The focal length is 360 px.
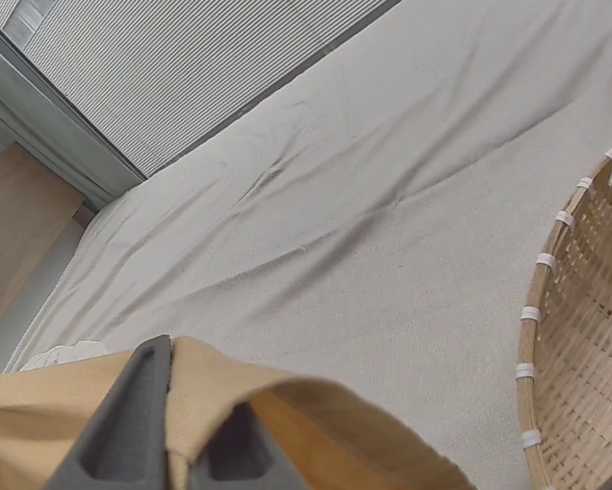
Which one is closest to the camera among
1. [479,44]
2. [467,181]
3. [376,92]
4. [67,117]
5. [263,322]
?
[467,181]

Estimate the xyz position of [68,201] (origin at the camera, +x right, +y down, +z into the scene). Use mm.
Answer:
(-937, -139, 1227)

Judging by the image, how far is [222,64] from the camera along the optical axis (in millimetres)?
1070

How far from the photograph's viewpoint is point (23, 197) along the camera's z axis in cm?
105.3

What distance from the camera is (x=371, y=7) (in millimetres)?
981

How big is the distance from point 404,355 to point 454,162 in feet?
0.75

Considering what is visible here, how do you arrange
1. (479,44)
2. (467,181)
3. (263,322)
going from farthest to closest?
(479,44)
(263,322)
(467,181)

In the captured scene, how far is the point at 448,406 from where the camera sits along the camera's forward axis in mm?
282

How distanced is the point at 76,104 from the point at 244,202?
988 millimetres

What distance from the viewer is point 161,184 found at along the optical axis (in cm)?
108.0

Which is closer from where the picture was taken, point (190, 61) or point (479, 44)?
point (479, 44)

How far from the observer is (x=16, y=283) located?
941 mm

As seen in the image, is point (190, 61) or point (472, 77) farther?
point (190, 61)

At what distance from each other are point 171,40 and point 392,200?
97.4 centimetres

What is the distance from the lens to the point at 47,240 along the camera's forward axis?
1.10 meters

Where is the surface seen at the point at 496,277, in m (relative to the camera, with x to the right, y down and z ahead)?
(0.167, 0.033, 0.324)

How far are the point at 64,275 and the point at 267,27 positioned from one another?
1.07m

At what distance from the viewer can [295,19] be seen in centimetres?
99.1

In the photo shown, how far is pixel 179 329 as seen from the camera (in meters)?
0.53

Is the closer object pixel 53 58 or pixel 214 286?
pixel 214 286

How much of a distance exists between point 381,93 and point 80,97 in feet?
3.73

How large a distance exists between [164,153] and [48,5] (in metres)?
0.73

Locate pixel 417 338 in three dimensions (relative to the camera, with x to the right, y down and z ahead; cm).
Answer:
(10.0, 8.2, 33.5)
